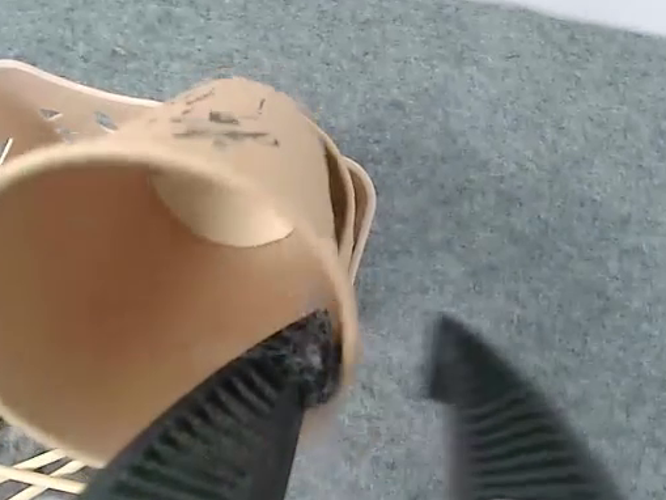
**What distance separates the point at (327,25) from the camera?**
About 0.419 metres from the camera.

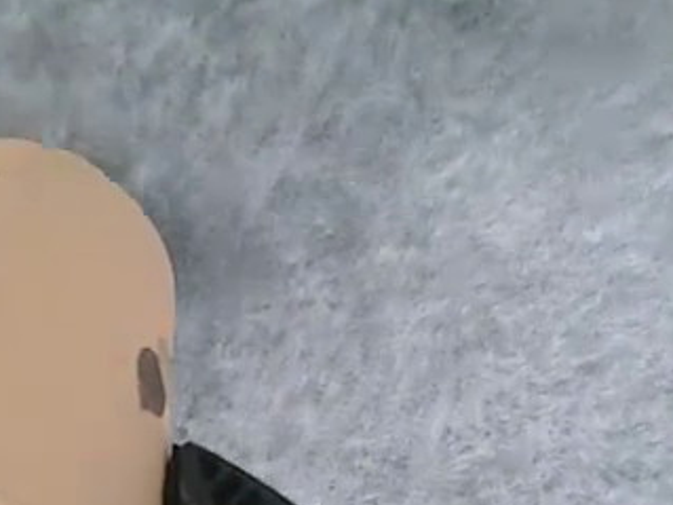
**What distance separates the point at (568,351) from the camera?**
About 0.191 metres from the camera.

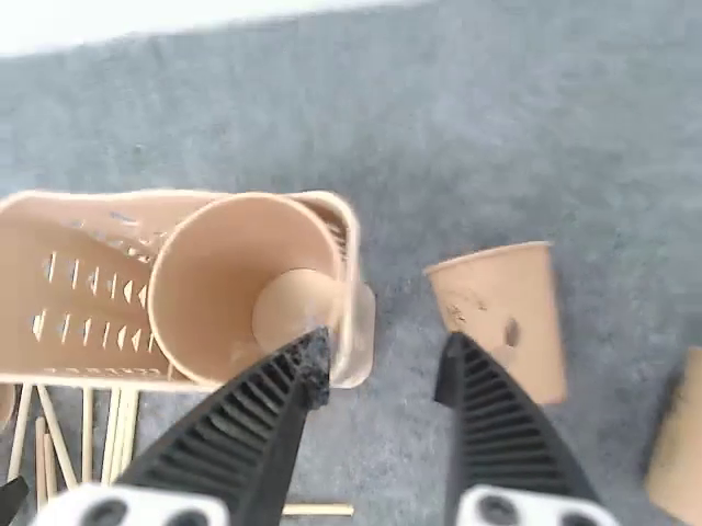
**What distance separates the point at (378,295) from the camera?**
About 0.344 metres from the camera.

